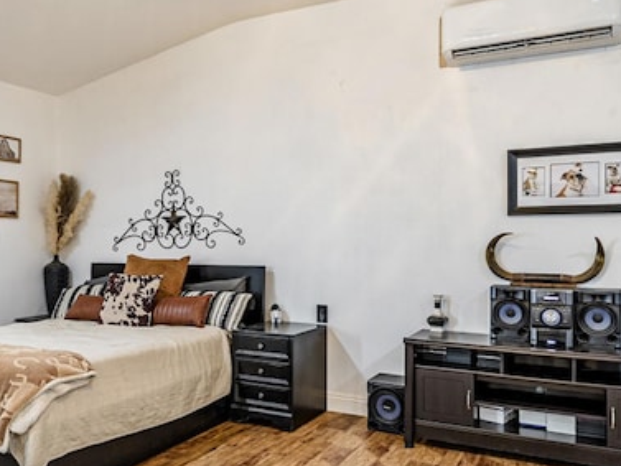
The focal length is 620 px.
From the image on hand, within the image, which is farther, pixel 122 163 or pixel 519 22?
pixel 122 163

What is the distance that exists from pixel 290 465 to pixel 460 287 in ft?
5.15

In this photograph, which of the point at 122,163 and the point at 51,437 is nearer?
the point at 51,437

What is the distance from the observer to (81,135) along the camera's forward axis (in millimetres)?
5394

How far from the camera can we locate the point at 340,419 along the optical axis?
4.27m

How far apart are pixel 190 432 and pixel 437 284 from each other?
183 centimetres

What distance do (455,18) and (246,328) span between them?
7.76 feet

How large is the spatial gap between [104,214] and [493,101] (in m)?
3.26

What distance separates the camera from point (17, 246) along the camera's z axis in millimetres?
5024

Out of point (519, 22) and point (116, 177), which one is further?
point (116, 177)

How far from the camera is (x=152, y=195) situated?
5086 millimetres

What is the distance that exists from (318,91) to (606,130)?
1.83 meters

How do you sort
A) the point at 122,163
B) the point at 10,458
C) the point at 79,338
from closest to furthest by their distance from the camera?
the point at 10,458, the point at 79,338, the point at 122,163

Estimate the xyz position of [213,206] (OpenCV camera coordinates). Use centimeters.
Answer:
(-78, -21, 485)

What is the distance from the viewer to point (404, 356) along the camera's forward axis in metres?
4.05

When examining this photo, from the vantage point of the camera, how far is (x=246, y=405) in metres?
4.09

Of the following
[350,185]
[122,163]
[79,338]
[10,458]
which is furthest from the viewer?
[122,163]

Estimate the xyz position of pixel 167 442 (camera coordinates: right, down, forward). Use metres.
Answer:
(-0.83, 1.22, 3.50)

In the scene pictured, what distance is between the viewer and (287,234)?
460cm

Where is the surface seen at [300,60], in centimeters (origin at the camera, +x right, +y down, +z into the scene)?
(-8, -126, 458)

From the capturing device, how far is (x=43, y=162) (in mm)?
5332

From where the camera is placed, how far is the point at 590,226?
3825 millimetres

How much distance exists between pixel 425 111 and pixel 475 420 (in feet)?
6.42
